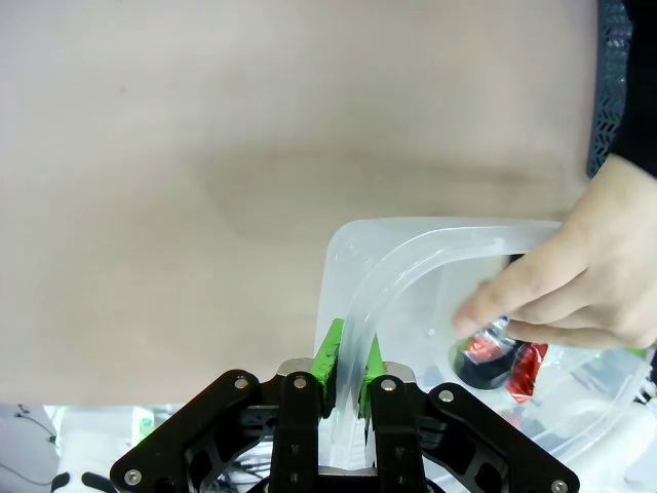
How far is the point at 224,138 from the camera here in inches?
11.60

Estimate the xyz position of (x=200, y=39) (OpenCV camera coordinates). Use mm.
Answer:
(-103, -171, 255)

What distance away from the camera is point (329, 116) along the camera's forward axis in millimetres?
314

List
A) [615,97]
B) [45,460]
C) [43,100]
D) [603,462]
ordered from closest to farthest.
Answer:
1. [43,100]
2. [615,97]
3. [603,462]
4. [45,460]

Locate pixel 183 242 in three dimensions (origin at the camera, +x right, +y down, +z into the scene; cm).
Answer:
(-13.1, -0.8, 31.8)

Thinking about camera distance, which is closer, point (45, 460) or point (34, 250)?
point (34, 250)

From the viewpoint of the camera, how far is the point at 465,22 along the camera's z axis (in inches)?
12.30

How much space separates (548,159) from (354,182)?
278 millimetres

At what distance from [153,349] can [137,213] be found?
147mm

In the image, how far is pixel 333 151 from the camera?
1.079 feet

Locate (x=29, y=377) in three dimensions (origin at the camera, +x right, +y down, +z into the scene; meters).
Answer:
(-0.346, 0.145, 0.313)

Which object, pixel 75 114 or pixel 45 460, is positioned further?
pixel 45 460

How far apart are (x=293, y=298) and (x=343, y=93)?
20.5cm

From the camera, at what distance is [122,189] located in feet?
0.926

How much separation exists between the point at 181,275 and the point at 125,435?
1.112ft

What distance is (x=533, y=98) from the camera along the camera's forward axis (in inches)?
14.72

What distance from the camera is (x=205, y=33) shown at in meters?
0.254

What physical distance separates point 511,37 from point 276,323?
0.410 metres

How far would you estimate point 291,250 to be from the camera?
0.354 meters

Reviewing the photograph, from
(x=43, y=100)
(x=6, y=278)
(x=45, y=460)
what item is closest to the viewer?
(x=43, y=100)

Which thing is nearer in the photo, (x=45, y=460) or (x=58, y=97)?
(x=58, y=97)

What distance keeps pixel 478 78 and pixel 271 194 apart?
248 mm

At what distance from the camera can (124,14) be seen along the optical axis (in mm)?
225
